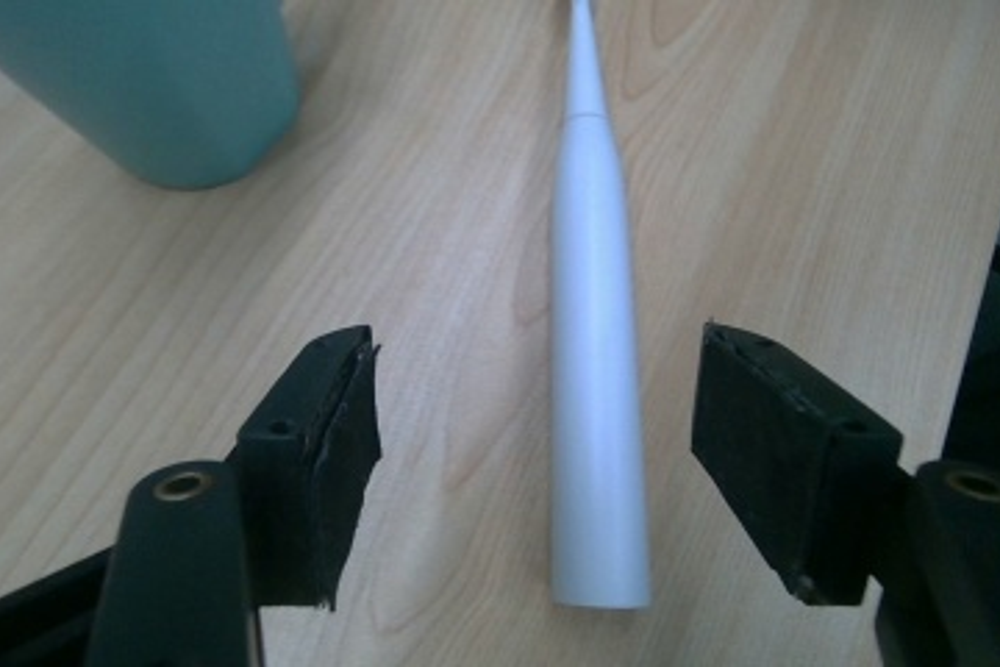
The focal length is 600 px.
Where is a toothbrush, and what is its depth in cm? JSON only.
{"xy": [595, 504], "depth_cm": 15.4}
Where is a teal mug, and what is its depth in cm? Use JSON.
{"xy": [162, 76], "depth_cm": 15.9}
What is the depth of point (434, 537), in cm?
17.2
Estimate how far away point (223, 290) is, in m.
0.197
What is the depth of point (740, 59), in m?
0.225
